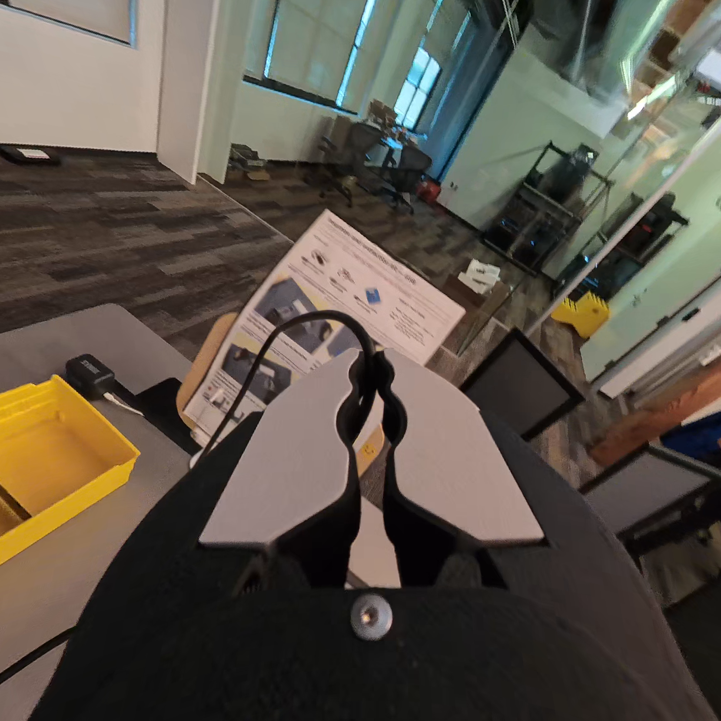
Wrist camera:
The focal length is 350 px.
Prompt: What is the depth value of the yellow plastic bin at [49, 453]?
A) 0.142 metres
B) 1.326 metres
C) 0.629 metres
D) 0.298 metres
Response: C

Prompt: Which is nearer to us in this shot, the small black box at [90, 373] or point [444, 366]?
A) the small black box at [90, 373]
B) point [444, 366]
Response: A

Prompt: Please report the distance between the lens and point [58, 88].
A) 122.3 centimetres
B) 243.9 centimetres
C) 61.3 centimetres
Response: B

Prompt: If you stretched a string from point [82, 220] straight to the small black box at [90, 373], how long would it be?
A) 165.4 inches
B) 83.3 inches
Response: B

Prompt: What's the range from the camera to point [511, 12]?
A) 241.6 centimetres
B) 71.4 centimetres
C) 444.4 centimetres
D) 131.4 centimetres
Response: C

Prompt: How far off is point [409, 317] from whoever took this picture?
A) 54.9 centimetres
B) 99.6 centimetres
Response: A

